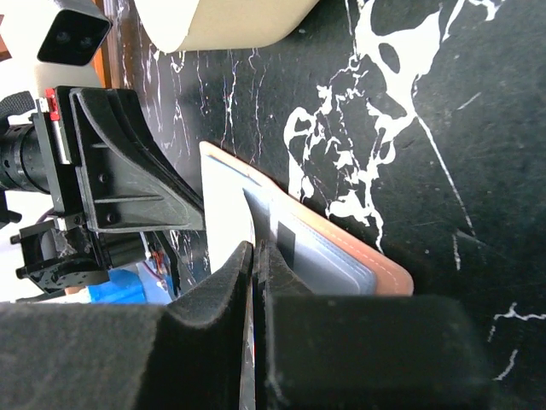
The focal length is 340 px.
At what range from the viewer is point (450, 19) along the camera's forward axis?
7.5cm

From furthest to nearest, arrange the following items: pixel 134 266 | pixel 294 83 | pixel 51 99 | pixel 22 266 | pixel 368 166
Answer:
pixel 134 266, pixel 22 266, pixel 51 99, pixel 294 83, pixel 368 166

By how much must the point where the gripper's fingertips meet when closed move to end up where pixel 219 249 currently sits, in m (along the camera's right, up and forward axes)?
(-0.027, -0.010, 0.068)

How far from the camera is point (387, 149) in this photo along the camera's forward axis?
98 millimetres

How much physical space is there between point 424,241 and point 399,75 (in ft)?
0.152

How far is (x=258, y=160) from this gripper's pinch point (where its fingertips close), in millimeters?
43

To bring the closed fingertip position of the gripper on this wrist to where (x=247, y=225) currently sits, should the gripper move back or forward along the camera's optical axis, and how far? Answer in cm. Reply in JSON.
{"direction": "forward", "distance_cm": 3.4}

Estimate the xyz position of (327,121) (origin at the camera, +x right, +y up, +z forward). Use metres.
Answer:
(0.019, 0.030, 0.117)

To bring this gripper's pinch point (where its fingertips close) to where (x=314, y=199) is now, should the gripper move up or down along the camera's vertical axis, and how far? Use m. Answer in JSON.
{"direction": "up", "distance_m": 0.020}

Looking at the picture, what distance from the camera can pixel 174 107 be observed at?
0.835 feet

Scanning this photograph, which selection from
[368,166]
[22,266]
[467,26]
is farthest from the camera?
[22,266]

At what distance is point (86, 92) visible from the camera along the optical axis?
0.710 feet

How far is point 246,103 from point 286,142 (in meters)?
0.035

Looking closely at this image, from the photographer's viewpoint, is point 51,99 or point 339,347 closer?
point 339,347

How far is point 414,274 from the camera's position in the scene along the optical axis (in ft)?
0.334

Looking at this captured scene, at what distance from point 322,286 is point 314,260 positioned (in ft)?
0.037

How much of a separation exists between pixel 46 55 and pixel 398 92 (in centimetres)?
23.1

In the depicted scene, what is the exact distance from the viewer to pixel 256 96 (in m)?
0.152

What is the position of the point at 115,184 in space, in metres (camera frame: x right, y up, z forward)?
(-0.114, 0.017, 0.241)

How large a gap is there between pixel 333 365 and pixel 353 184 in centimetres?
8.7

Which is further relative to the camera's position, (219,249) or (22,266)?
(22,266)

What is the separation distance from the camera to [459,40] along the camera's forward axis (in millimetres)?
74

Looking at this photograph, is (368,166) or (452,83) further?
(368,166)

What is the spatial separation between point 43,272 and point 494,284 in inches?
17.02

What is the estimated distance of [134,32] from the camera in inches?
11.82

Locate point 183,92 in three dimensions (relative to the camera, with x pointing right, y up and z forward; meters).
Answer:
(-0.062, 0.079, 0.230)

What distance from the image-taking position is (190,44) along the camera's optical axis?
9.8cm
